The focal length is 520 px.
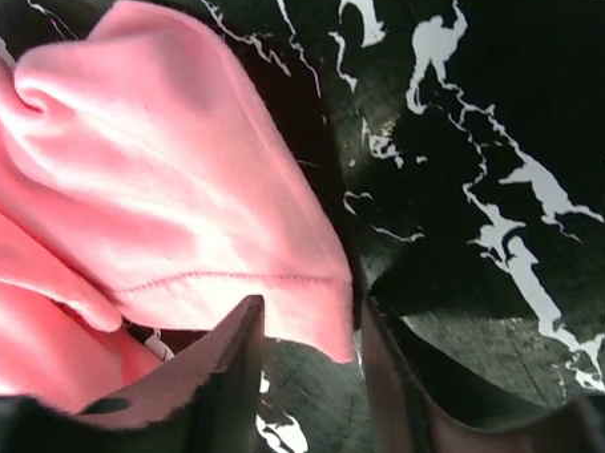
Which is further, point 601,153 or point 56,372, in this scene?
point 56,372

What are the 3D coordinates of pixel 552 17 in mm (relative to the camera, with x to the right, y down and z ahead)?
(47, -40, 98)

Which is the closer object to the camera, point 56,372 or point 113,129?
point 113,129

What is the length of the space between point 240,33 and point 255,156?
1.19 inches

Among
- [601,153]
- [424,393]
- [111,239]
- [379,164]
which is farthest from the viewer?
[111,239]

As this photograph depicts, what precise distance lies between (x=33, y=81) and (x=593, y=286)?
14.1 cm

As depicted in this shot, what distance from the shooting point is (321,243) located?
14.1 cm

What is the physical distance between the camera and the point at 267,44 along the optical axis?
0.127 metres

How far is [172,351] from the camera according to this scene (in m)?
0.205

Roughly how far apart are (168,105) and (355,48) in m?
0.045

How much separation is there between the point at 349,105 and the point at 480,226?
43 millimetres

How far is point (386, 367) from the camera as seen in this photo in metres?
0.093

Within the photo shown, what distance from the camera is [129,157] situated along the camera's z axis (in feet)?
0.449

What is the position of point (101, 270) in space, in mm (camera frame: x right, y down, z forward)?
(-61, 13, 160)

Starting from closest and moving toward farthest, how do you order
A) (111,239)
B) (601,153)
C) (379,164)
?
(601,153), (379,164), (111,239)

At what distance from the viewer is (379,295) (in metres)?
0.147

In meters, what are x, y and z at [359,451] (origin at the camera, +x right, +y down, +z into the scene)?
(0.020, 0.080, 0.183)

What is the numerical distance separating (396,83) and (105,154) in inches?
3.00

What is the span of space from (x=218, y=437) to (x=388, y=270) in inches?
3.08

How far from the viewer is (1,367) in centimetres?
15.7

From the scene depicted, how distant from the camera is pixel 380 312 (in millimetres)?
128

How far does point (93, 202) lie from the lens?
15.0cm

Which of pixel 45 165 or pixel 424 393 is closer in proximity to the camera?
pixel 424 393
